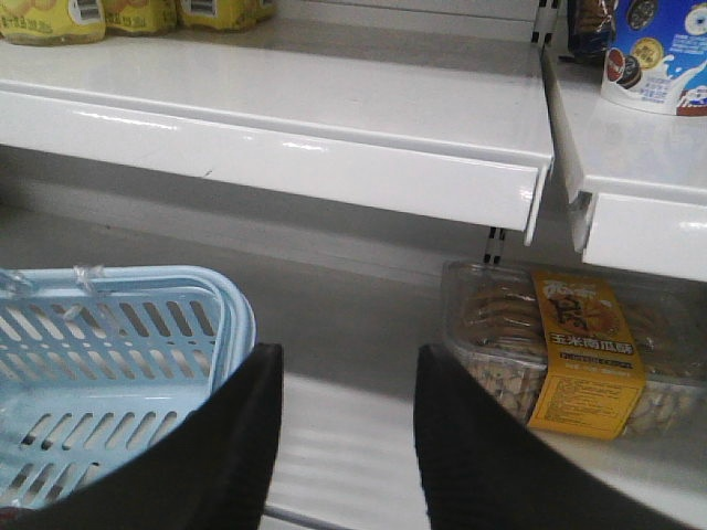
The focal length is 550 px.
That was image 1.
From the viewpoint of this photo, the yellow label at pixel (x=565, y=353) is 44.2 cm away.
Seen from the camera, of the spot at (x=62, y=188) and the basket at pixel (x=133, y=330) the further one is the spot at (x=62, y=188).
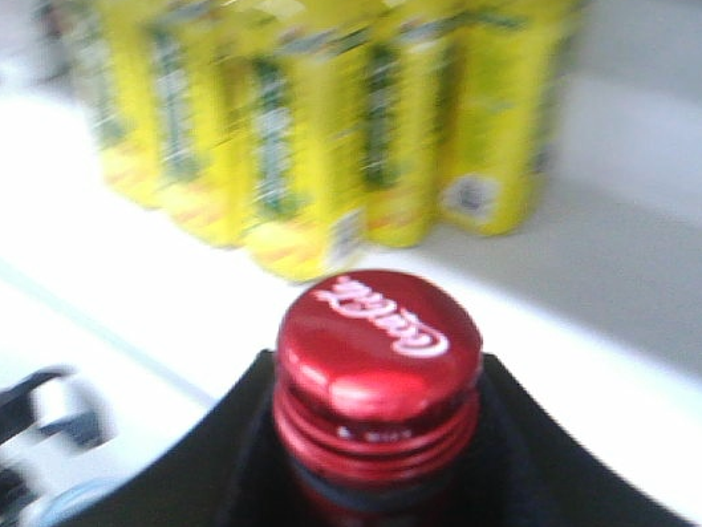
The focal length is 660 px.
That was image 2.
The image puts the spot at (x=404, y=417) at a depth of 7.6 cm.
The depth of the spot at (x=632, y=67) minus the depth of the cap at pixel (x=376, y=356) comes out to 36.9 cm.
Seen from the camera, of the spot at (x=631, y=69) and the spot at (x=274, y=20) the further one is the spot at (x=631, y=69).
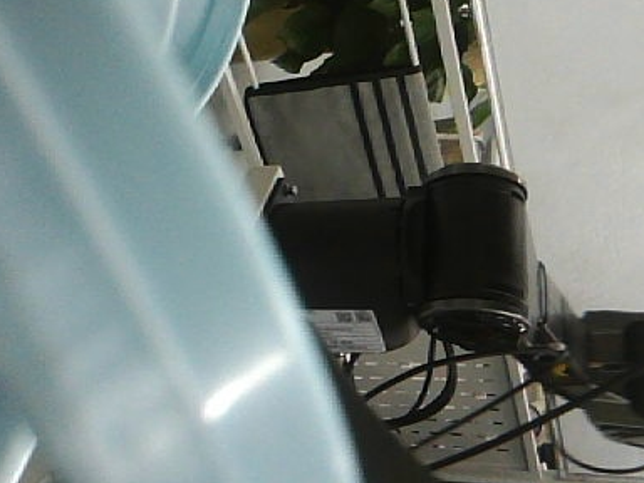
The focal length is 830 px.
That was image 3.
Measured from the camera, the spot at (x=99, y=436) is 6.5 cm away.
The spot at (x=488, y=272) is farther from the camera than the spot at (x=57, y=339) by 38.5 cm.
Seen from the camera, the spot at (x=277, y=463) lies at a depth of 6.5 cm.
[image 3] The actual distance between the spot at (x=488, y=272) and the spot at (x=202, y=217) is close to 40.1 cm.
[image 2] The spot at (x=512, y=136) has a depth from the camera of 39.8 cm.
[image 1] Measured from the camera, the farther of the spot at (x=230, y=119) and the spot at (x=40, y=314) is the spot at (x=40, y=314).
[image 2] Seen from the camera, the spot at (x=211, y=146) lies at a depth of 35.7 cm.
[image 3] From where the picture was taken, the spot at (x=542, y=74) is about 107.1 cm away.
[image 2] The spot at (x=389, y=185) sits 37.9 cm from the camera.
